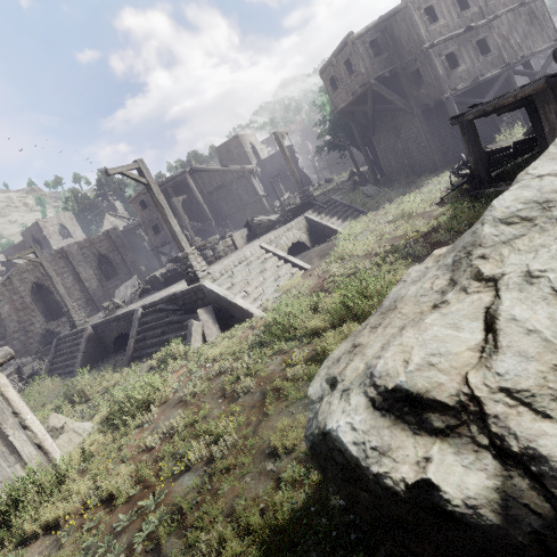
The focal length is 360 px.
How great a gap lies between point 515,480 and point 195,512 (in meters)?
4.08

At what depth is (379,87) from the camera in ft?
68.7

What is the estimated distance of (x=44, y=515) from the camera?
5.97m

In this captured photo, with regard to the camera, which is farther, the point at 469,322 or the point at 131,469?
the point at 131,469

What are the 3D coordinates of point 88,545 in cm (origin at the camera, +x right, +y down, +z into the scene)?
(-256, 354, 513)

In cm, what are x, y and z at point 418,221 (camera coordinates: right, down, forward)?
(498, -208, 1297)

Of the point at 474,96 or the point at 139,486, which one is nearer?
the point at 139,486

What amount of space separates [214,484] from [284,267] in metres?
9.64

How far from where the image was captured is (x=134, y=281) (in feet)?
64.5

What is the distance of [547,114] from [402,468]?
998cm

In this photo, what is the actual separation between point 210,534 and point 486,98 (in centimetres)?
2422

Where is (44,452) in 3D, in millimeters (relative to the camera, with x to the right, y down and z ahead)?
(-4753, 3503, 7615)

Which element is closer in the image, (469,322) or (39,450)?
(469,322)

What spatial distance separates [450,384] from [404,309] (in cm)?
99

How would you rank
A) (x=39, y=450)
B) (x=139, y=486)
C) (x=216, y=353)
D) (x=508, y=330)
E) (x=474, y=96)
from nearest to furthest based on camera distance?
(x=508, y=330) → (x=139, y=486) → (x=39, y=450) → (x=216, y=353) → (x=474, y=96)

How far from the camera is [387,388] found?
2.05 metres

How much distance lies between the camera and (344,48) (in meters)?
21.3

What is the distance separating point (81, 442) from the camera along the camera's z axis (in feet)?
27.5

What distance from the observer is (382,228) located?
1416 cm

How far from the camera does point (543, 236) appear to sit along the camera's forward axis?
277 cm

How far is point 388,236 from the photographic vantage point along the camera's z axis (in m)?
12.8

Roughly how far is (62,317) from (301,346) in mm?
32682

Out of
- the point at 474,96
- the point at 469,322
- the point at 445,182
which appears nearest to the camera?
the point at 469,322
